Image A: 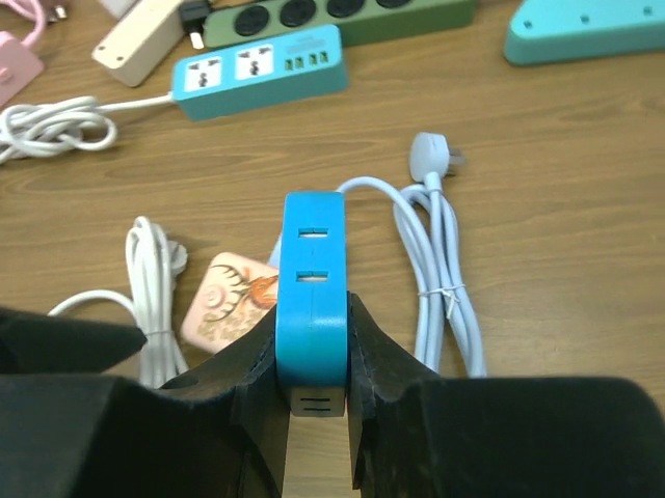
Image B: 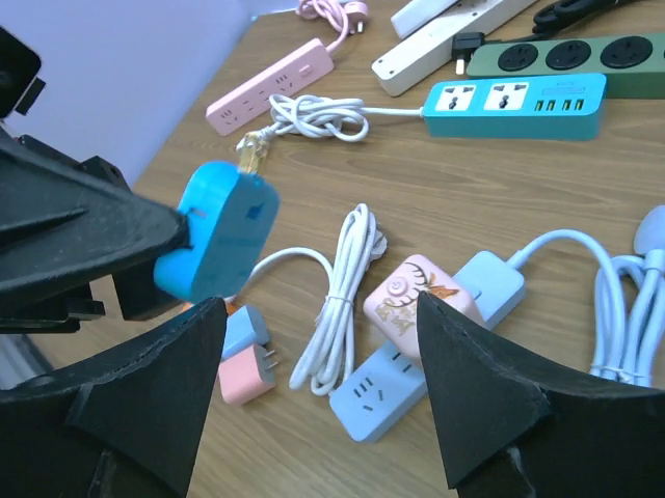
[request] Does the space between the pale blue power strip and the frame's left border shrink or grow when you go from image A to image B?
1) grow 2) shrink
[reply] 1
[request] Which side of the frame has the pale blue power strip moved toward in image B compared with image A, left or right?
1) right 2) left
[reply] 1
